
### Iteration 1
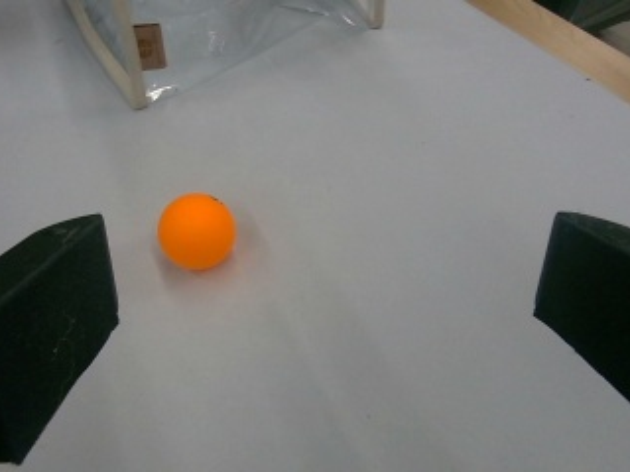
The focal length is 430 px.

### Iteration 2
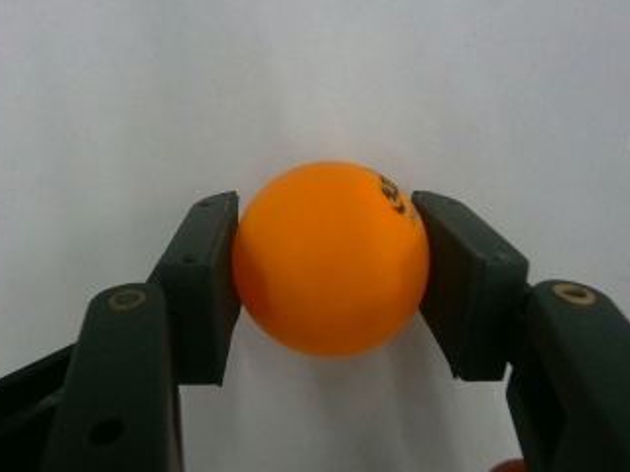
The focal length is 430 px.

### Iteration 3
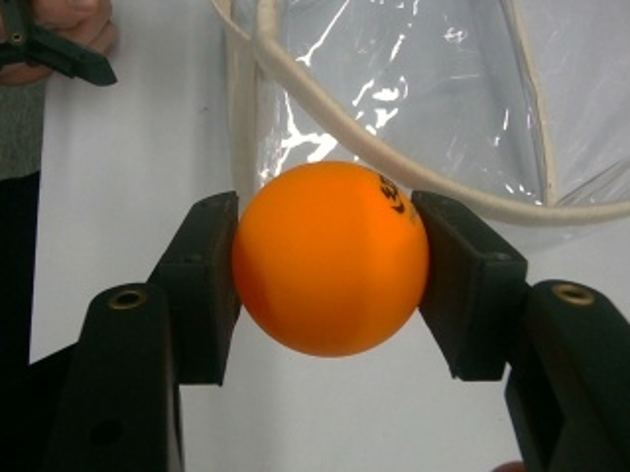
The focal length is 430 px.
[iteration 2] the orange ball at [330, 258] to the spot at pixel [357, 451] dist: 5.7 centimeters
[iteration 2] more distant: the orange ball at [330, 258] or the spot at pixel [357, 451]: The spot at pixel [357, 451]
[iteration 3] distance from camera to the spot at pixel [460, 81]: 35.1 centimeters
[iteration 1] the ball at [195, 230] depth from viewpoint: 20.6 centimeters
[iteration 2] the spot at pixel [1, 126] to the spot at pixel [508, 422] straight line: 15.7 centimeters
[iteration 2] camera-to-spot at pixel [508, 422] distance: 10.5 centimeters
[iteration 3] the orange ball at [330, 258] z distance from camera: 8.1 centimeters
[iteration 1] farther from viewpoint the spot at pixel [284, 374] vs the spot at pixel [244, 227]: The spot at pixel [244, 227]
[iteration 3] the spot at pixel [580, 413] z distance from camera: 5.4 centimeters
